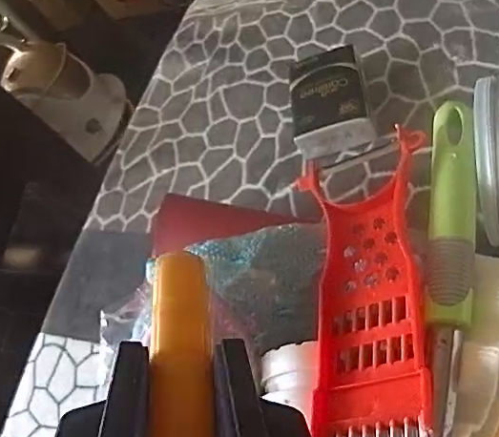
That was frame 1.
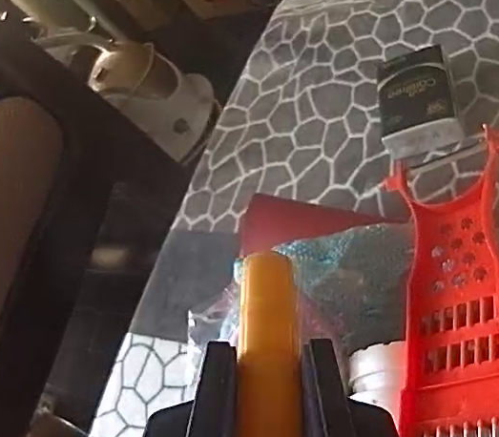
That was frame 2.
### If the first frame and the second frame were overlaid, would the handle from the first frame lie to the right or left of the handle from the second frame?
left

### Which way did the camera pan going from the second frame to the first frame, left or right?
right

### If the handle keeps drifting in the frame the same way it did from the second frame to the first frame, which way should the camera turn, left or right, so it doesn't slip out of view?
left

